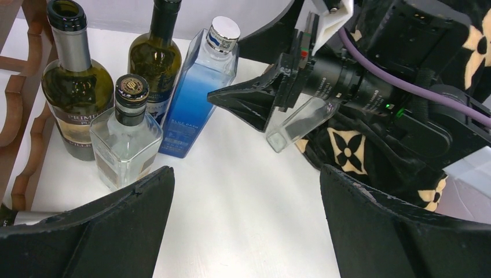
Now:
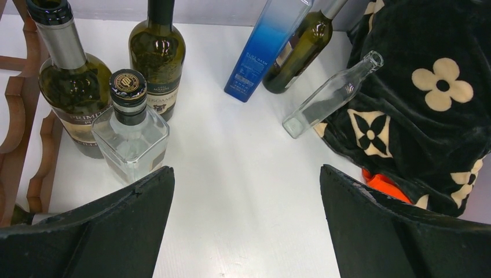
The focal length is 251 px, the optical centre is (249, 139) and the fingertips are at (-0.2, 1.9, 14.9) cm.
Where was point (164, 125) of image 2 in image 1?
[158, 130]
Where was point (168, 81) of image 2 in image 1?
[163, 90]
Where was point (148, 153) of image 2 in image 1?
[141, 155]
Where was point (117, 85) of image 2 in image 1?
[123, 87]
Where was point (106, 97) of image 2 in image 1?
[105, 100]
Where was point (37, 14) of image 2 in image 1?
[56, 20]
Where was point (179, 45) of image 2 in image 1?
[175, 58]
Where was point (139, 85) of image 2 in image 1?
[143, 89]
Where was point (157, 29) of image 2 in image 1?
[158, 41]
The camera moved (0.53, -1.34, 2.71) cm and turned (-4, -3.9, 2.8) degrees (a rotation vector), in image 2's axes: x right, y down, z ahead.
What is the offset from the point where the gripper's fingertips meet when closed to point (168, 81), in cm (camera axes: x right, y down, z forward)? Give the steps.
Match in image 1: (163, 90)
Lens distortion: small, but the parallax is too slight for a reliable depth
Estimated depth ≈ 36.2 cm
Right of the camera = (x - centre x) * depth / focal length = (168 - 249) * 36.2 / 251 = -11.7 cm
Down from the camera = (y - centre y) * depth / focal length = (81 - 139) * 36.2 / 251 = -8.4 cm
Offset = (right, down, depth) - fingertips = (-11.7, -8.4, 36.2) - (-0.2, 1.9, 14.9) = (-11.5, -10.3, 21.3) cm
Between the fingers? no
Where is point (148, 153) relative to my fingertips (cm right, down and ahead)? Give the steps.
Match in image 1: (141, 155)
Lens distortion: small
With the camera's turn undone = (141, 155) rotated by (4, 3.9, -2.8) degrees = (161, 142)
Disparity in x = 161 - 148 = 13 px
Pixels from centre = 161 - 249 = -88 px
Depth = (focal length * move right - pixels from centre * move ahead) / disparity = (251 * 0.53 - (-88) * 2.71) / 13 = (133.03 - (-238.48)) / 13 = 371.51 / 13 = 28.6 cm
Right of the camera = (x - centre x) * depth / focal length = (148 - 249) * 28.6 / 251 = -11.5 cm
Down from the camera = (y - centre y) * depth / focal length = (153 - 139) * 28.6 / 251 = 1.6 cm
Offset = (right, down, depth) - fingertips = (-11.5, 1.6, 28.6) - (-0.2, 1.9, 14.9) = (-11.3, -0.3, 13.7) cm
Between the fingers? no
